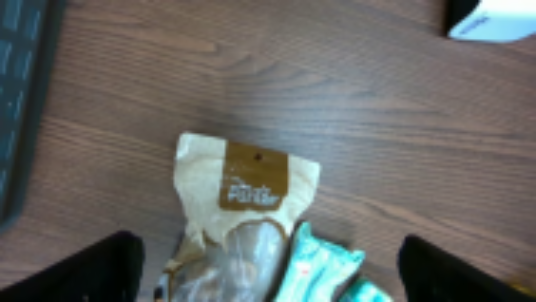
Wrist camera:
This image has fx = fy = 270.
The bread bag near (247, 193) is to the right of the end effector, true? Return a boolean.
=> false
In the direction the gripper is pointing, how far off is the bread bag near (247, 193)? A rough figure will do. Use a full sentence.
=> In the pointing direction, the distance still to close between the jaws and the bread bag near (247, 193) is 14 cm.
